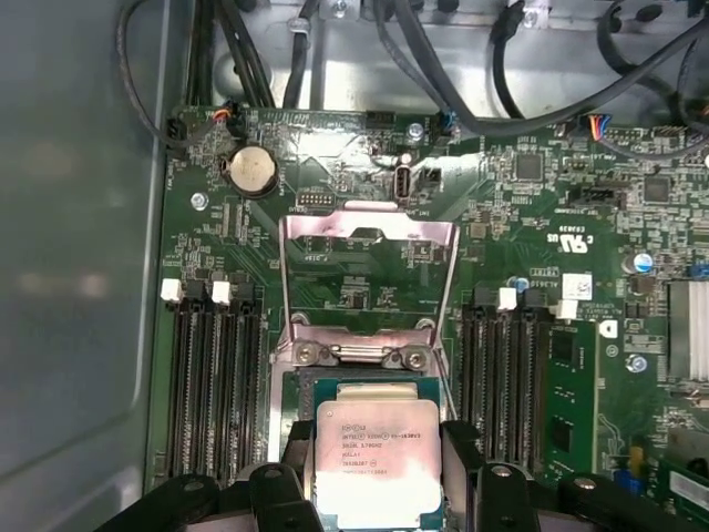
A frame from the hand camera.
1. how far away is point column 587, row 198 from the camera in this shot
Answer in a sentence.
It's roughly 7.5 in from the lens.
2. Does point column 212, row 257 sit beyond the 10 in mark from the camera? Write 1 for yes and 0 for no.
0
3. What distance is point column 658, row 220 from the camera at? Tell me briefly.
Looks like 7.7 in.
4. Depth of point column 472, row 303 from the viewer? Answer in a sentence.
Point column 472, row 303 sits about 7.1 in away.
